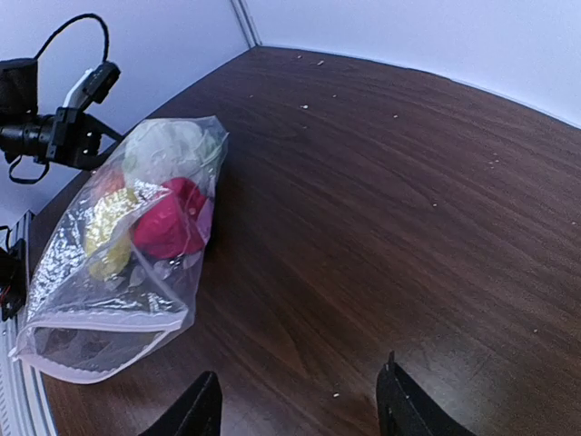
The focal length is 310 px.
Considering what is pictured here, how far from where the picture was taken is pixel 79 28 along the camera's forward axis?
0.448 m

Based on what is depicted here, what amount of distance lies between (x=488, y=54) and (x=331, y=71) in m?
0.267

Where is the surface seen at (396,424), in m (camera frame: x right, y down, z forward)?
(0.030, 0.063, 0.074)

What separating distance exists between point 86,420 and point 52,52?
2.136ft

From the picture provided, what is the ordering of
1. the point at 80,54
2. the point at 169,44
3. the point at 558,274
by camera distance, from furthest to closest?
1. the point at 169,44
2. the point at 80,54
3. the point at 558,274

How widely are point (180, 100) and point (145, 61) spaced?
0.467 feet

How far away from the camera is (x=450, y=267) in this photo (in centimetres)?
23.2

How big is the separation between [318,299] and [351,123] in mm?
239

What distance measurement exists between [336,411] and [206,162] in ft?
0.913

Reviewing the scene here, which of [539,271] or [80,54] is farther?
[80,54]

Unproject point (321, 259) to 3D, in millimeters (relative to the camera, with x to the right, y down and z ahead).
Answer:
(24, 38, 273)

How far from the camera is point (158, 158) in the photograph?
0.298 meters

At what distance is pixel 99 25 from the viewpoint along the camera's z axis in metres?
0.476

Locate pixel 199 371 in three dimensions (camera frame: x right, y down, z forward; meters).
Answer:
(-0.082, 0.133, 0.234)

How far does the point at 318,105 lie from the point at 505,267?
0.332 metres

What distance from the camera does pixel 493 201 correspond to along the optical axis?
25.7 centimetres

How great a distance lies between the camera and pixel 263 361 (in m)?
0.227

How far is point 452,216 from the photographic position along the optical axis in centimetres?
26.1

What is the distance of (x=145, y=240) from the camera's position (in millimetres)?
256

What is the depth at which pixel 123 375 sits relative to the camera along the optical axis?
0.800 feet

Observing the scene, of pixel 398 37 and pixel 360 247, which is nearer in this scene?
pixel 360 247

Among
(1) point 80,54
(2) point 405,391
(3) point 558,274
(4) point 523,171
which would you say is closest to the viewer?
(2) point 405,391

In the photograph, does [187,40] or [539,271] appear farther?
[187,40]
